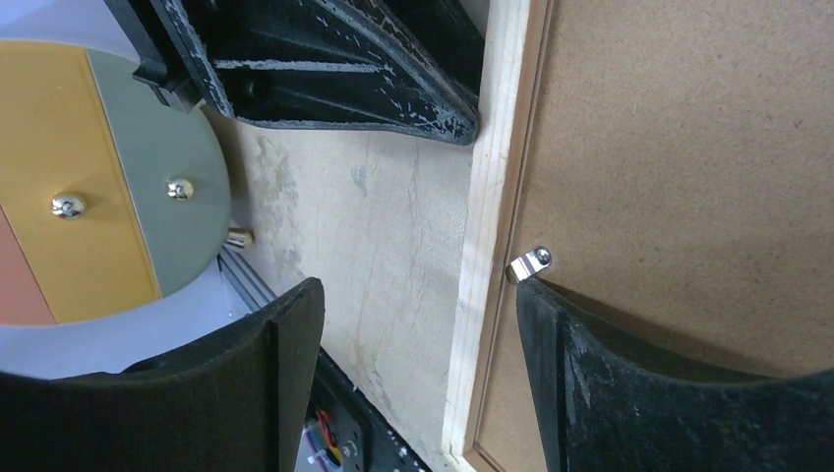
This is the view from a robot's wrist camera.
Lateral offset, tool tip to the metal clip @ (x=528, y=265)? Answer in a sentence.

The lateral shift required before the jaws line up with the metal clip @ (x=528, y=265) is 4 cm to the right.

